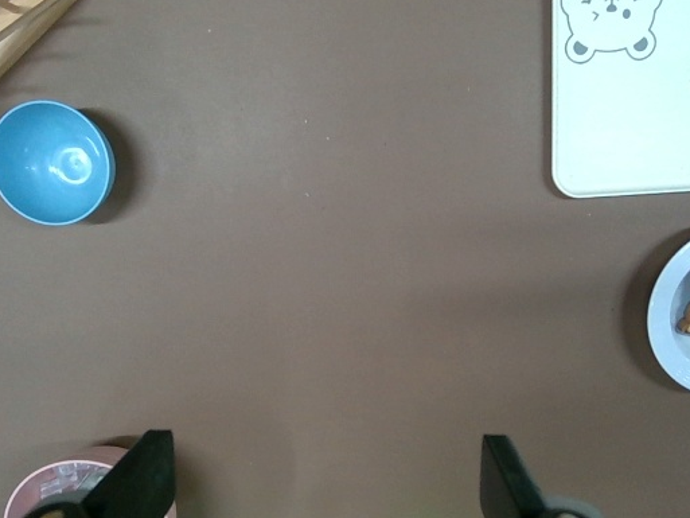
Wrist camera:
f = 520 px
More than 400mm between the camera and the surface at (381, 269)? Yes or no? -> Yes.
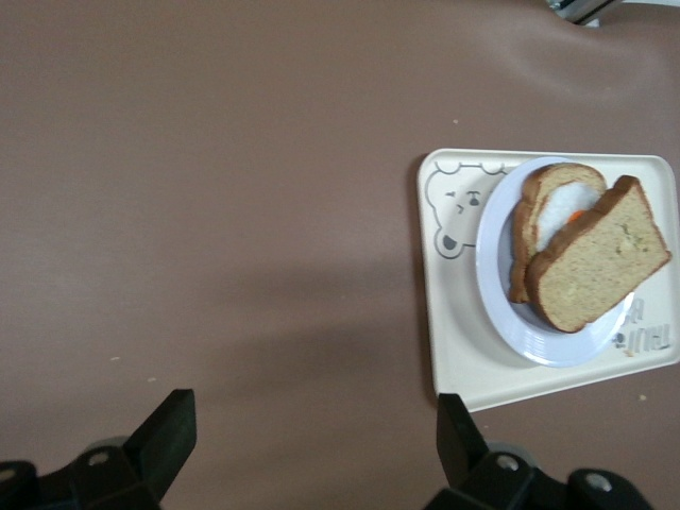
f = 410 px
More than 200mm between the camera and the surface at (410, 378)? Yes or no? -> Yes.
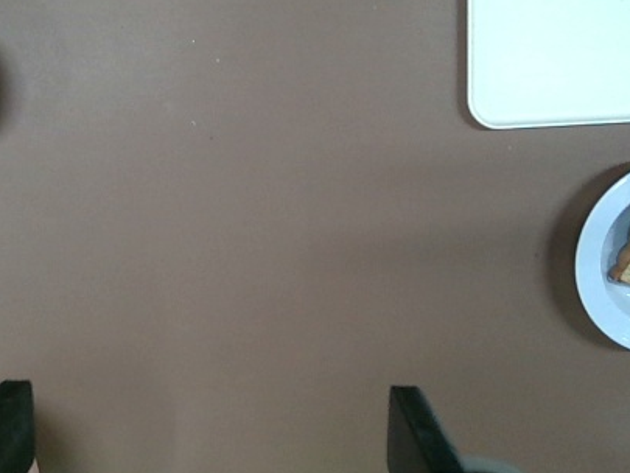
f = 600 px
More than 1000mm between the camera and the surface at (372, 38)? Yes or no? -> No.
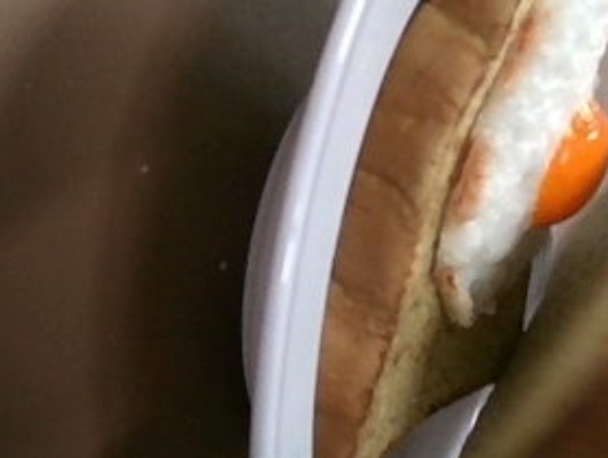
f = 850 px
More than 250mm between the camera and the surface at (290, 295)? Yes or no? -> No.
